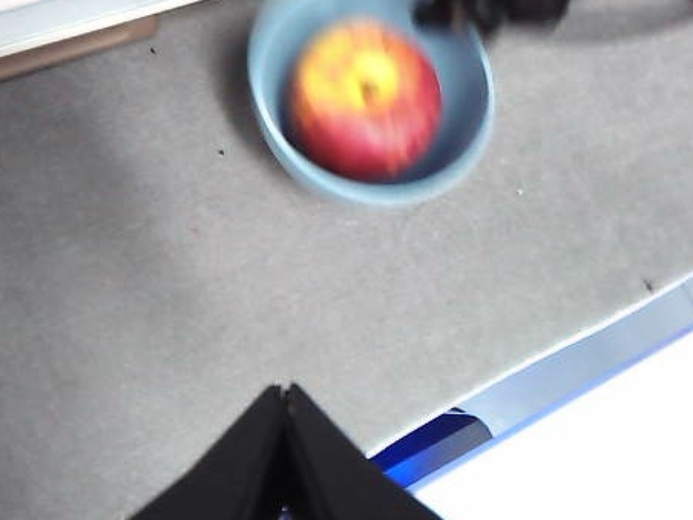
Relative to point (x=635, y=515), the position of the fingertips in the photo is higher.
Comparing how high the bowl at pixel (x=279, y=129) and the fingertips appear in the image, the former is higher.
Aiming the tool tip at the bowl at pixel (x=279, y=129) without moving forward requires 0.003 metres to the left and 0.008 metres up.
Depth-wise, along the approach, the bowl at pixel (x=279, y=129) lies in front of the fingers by 0.277 metres.
